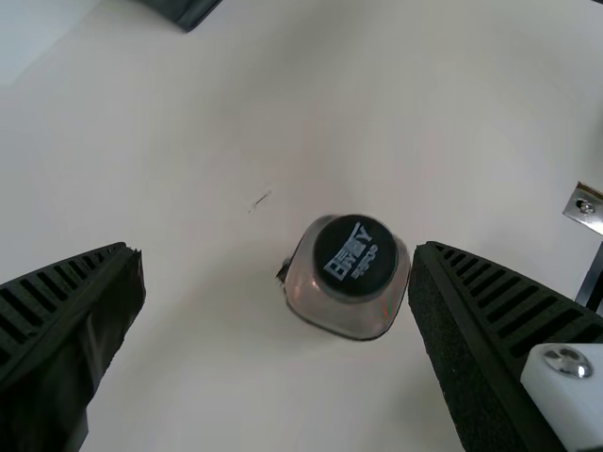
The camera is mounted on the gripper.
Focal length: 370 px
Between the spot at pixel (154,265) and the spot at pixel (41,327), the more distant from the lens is the spot at pixel (154,265).
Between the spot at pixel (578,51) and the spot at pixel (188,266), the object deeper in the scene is the spot at pixel (578,51).
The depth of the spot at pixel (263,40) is 41.2 centimeters.
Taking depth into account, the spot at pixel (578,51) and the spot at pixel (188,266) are 46.6 centimeters apart.
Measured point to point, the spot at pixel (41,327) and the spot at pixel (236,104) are 34.4 centimeters apart.
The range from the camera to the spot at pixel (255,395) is 30.0 centimeters.
